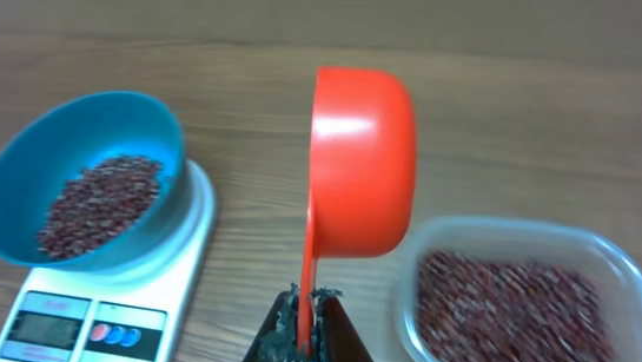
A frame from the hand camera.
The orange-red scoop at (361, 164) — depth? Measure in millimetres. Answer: Around 98 mm
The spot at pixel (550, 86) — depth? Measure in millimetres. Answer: Around 445 mm
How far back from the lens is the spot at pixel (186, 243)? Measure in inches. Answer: Around 13.8 in
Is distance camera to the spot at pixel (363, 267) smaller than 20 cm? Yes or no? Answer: No
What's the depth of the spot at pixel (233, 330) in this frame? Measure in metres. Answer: Around 0.331 m
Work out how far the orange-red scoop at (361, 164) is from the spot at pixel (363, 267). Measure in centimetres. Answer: Around 26.7 cm
